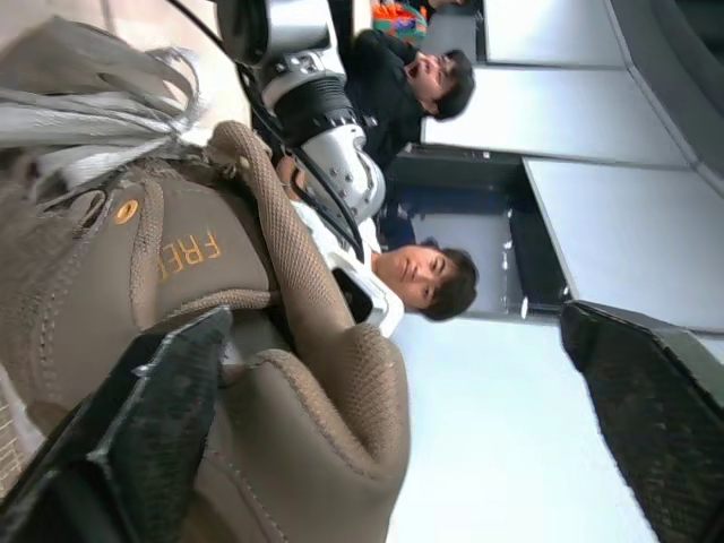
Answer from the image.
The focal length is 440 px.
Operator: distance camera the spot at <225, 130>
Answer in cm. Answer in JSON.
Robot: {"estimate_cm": 13.8}
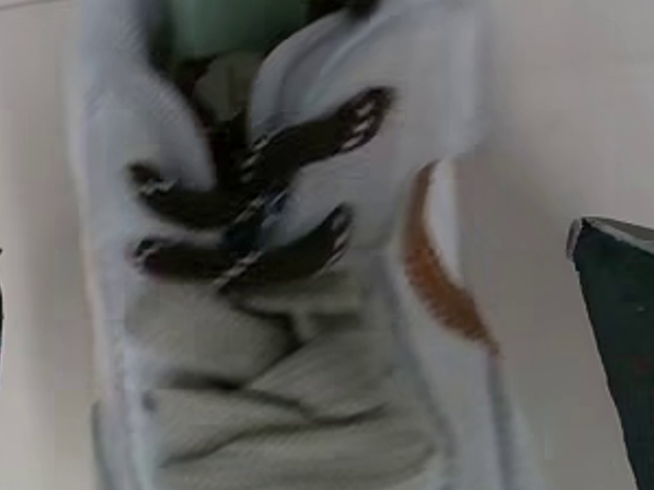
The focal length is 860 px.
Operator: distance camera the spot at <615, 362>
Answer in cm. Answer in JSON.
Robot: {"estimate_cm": 10.0}
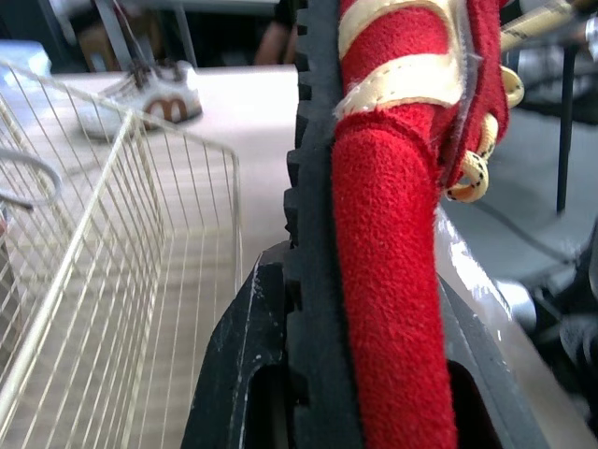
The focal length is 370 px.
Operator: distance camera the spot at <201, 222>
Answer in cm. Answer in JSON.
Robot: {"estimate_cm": 35.6}
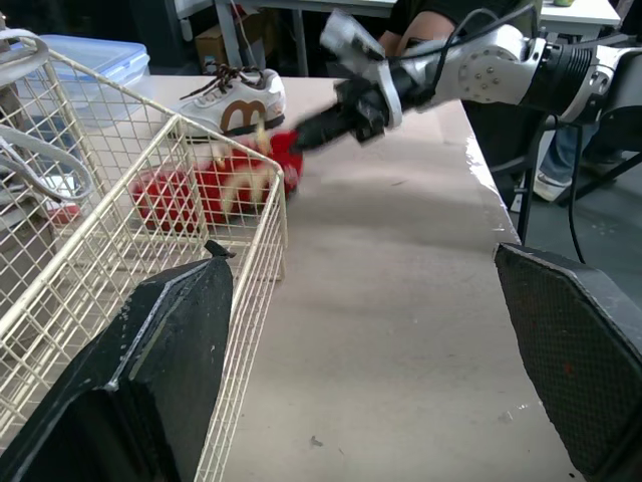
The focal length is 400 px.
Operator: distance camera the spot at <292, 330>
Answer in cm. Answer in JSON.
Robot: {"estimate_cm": 29.6}
